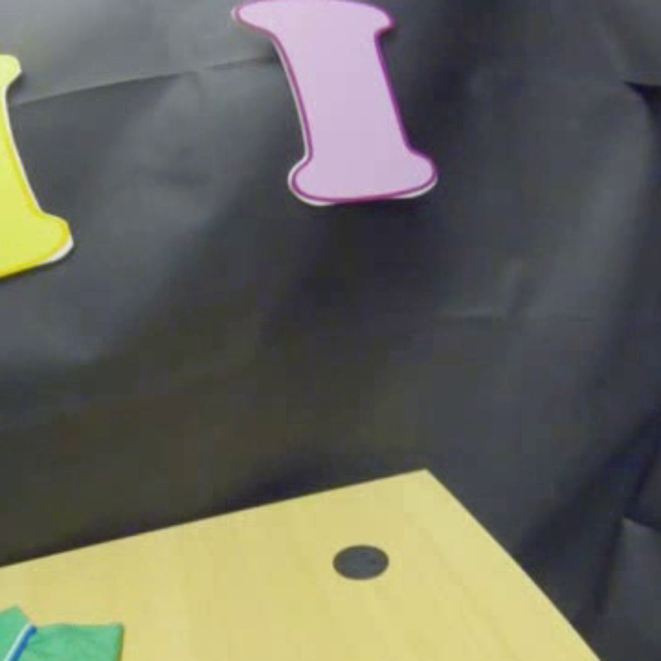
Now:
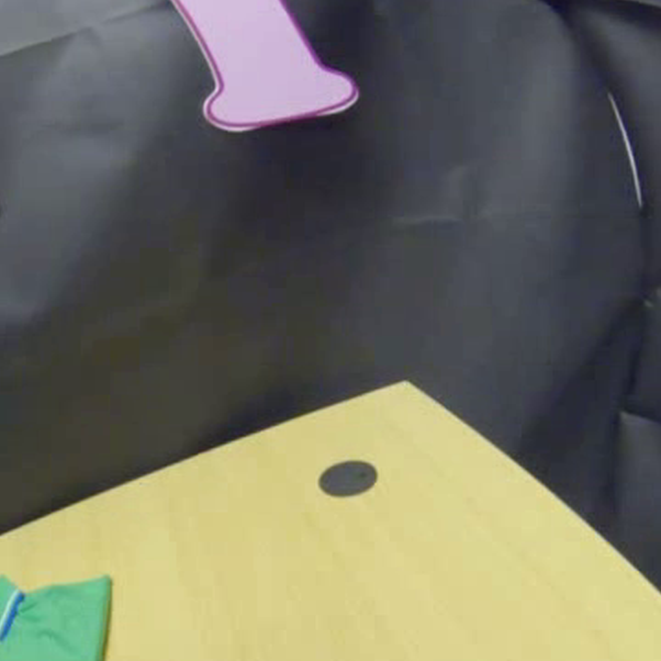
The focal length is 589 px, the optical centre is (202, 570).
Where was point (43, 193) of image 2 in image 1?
[120, 238]
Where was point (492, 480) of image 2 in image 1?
[495, 576]
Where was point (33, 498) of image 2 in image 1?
[55, 532]
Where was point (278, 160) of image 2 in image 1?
[349, 237]
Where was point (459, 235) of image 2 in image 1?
[504, 335]
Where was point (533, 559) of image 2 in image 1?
[521, 656]
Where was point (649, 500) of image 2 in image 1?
[635, 608]
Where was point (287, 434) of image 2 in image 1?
[308, 508]
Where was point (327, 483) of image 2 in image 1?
[341, 564]
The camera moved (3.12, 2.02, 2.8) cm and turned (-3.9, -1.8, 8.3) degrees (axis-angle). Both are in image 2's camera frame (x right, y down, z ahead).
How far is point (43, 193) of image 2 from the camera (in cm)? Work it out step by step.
Same point in image 1: (120, 238)
Lens distortion: too large to triangulate
Depth ~ 40.8 cm
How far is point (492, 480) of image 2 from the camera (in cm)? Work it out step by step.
Same point in image 1: (495, 576)
Lens distortion: too large to triangulate
Depth ~ 44.9 cm
